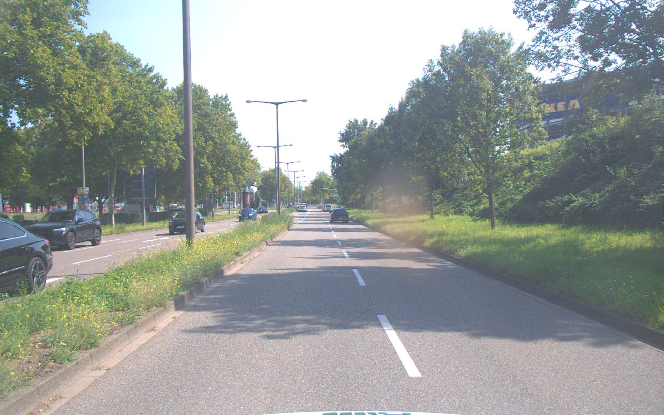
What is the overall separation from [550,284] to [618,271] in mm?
1123

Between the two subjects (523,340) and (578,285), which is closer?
(523,340)

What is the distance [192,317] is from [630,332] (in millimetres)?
5761

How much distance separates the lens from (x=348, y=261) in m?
15.8

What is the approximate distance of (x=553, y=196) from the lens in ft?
88.5

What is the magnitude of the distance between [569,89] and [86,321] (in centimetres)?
1313

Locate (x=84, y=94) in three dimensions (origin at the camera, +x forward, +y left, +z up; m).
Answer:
(25.78, 11.66, 4.82)

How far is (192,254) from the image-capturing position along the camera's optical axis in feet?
35.6

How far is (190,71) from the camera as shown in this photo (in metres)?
13.6

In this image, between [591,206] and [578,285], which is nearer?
[578,285]

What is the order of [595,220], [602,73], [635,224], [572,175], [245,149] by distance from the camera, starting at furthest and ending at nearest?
[245,149]
[572,175]
[595,220]
[635,224]
[602,73]

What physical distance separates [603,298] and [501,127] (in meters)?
17.0

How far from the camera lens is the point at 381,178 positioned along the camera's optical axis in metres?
53.6

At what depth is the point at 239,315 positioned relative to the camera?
801 cm

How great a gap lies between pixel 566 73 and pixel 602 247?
4559 millimetres

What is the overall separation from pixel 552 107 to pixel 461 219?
13.4 meters

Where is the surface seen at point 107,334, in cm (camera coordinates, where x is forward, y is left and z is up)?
(566, 233, -126)

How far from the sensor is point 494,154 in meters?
23.2

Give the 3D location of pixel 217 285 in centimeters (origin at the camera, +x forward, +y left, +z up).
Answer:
(1087, 234, -152)

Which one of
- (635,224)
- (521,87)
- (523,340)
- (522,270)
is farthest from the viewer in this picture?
(521,87)

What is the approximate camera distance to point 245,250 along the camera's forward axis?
16690 millimetres

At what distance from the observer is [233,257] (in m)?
13.7

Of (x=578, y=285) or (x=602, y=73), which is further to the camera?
(x=602, y=73)
